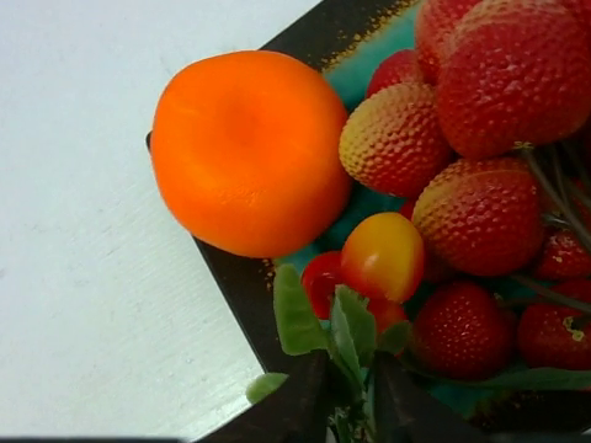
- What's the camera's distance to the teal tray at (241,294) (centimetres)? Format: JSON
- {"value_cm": 20.2}
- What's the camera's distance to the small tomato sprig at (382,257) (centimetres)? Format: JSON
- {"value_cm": 14.0}
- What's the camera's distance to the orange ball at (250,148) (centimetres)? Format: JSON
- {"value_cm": 15.7}
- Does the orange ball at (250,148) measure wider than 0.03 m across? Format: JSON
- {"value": true}
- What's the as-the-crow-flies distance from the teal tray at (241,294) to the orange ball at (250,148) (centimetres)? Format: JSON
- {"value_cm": 6.6}
